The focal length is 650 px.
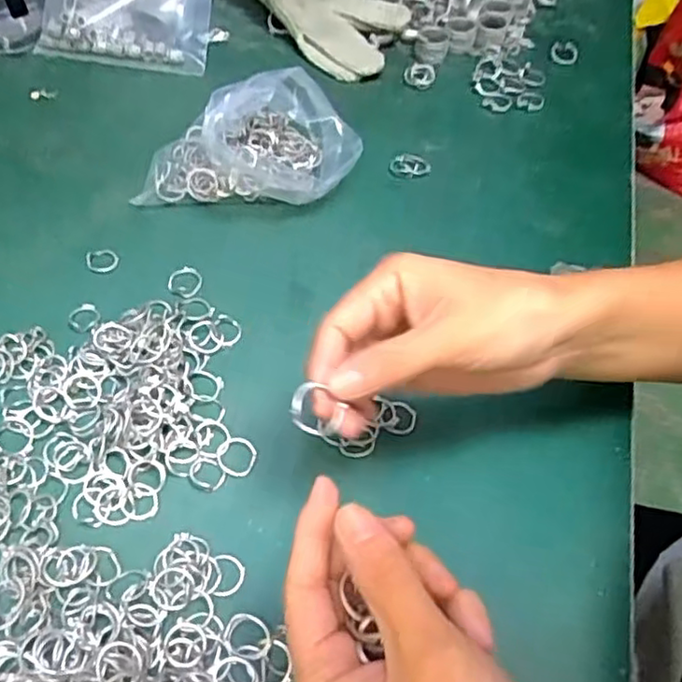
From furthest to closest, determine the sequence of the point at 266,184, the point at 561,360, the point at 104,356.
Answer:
the point at 266,184, the point at 104,356, the point at 561,360

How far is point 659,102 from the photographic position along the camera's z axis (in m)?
1.645

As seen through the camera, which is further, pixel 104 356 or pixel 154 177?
pixel 154 177

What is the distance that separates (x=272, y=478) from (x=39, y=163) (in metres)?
0.308

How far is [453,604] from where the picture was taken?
21.2 cm

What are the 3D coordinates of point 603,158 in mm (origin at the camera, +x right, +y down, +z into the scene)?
(193, -132, 536)

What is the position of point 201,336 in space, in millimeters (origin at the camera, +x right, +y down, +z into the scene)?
(-88, 0, 396)

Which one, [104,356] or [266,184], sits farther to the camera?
[266,184]

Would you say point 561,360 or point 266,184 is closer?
point 561,360

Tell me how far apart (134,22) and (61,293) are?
29.0cm

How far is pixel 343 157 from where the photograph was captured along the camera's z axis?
1.562 ft

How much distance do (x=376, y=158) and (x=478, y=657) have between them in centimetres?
39.8

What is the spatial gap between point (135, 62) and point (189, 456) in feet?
1.242

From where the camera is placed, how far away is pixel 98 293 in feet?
1.344

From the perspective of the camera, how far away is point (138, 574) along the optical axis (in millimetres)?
303

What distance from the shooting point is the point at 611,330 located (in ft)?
1.016

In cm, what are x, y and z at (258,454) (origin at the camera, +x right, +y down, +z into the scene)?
(-4.8, 6.5, 35.4)

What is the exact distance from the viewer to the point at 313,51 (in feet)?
1.921

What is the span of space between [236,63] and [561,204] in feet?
0.973

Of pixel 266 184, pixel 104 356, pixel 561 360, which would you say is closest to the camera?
pixel 561 360

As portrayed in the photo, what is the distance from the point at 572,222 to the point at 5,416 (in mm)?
393

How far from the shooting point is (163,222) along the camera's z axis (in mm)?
459

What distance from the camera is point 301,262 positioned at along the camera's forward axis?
0.443m
